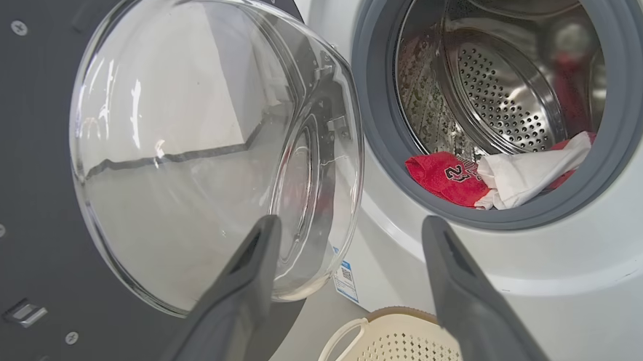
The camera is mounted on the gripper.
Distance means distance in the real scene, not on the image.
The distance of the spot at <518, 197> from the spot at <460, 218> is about 75 mm.
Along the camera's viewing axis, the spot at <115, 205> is 214 mm out.
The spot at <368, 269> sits 608 mm from the camera.
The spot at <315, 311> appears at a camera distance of 734 mm.
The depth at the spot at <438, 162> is 488 mm.
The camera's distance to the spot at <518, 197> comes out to 386 mm.
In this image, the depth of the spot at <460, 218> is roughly 436 mm.
